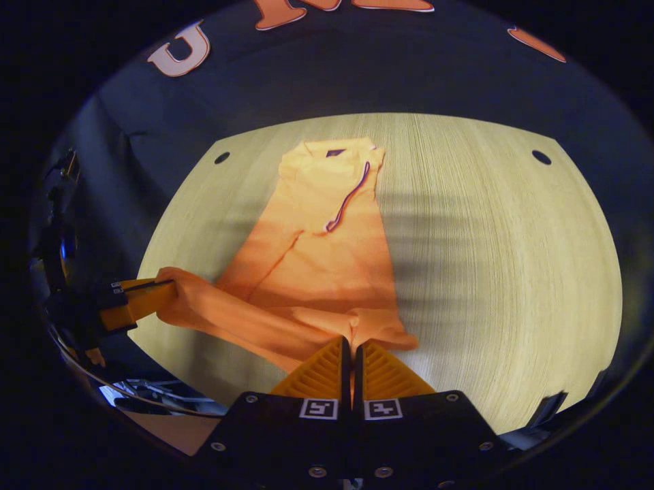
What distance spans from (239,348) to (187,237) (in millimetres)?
303

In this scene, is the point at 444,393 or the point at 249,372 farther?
the point at 249,372

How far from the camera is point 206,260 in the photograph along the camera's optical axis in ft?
1.179

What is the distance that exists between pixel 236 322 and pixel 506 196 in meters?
0.431

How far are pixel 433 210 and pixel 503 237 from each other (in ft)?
0.390

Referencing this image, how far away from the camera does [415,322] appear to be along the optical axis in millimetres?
225

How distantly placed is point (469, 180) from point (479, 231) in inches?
4.72

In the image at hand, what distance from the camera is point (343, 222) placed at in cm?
31.1

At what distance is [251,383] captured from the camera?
231mm

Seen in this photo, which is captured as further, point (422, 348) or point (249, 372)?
point (249, 372)

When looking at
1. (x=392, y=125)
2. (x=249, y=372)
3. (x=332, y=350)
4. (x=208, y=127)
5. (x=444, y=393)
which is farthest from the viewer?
(x=208, y=127)

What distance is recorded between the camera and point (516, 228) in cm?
23.9

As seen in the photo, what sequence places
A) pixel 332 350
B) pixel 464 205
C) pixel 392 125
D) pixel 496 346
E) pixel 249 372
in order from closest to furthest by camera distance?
pixel 332 350 < pixel 496 346 < pixel 249 372 < pixel 464 205 < pixel 392 125

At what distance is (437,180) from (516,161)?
0.216 m

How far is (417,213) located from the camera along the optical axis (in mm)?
305

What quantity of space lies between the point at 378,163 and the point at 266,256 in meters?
0.266

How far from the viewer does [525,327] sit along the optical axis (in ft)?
0.559

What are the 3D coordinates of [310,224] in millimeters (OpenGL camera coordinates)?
(-25, 34, -318)

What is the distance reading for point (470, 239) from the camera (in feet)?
0.840

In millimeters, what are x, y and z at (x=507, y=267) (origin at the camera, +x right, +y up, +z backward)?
(238, -33, -218)

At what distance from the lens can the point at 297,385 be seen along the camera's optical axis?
0.087 m

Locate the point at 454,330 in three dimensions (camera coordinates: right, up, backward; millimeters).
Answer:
(145, -112, -205)
